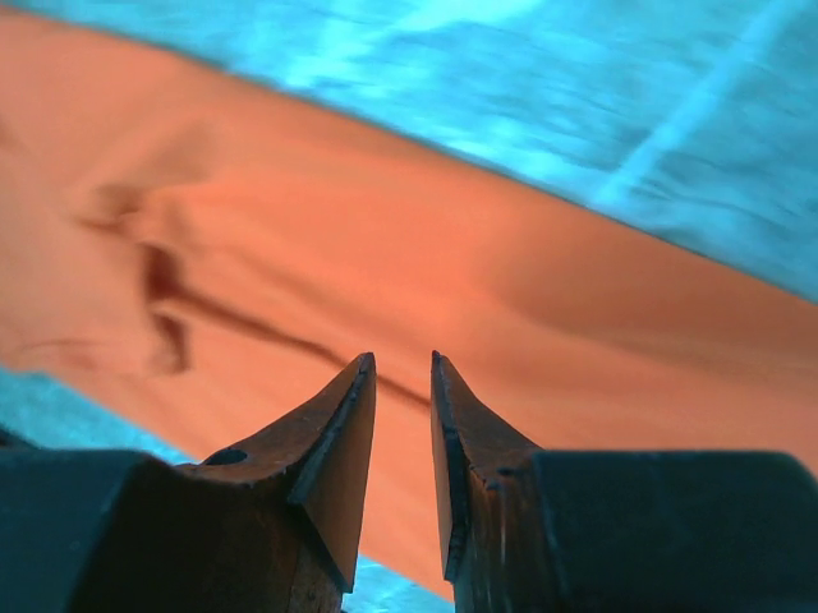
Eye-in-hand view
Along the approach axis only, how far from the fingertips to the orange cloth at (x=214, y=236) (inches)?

Around 3.4 in

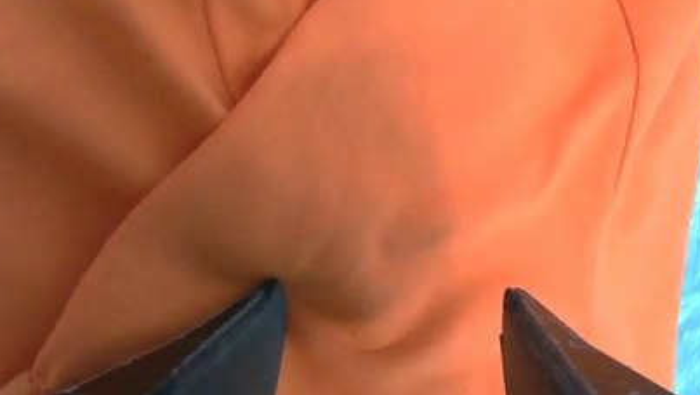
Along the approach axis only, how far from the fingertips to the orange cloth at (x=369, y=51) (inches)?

Around 1.4 in

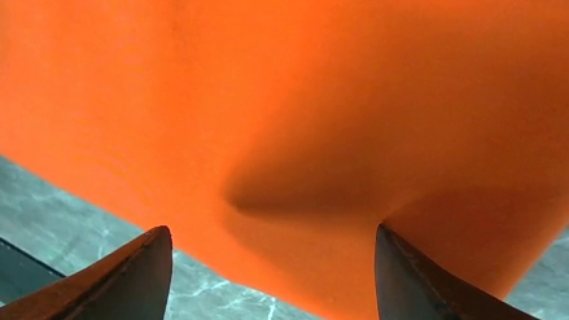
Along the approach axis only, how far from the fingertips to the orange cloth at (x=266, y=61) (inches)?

Around 1.1 in

